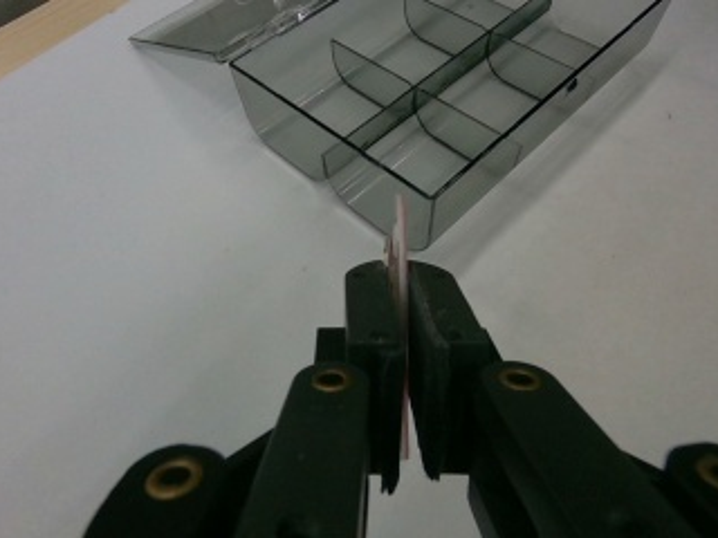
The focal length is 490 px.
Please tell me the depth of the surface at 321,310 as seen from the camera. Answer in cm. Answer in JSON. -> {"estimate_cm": 21}
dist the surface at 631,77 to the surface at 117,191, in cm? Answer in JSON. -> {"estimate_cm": 28}
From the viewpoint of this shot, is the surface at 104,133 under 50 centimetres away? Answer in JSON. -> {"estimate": true}
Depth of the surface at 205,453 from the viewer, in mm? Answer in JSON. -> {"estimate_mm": 61}
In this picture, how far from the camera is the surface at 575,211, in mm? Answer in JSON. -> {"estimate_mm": 224}
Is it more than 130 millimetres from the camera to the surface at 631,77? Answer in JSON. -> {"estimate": true}
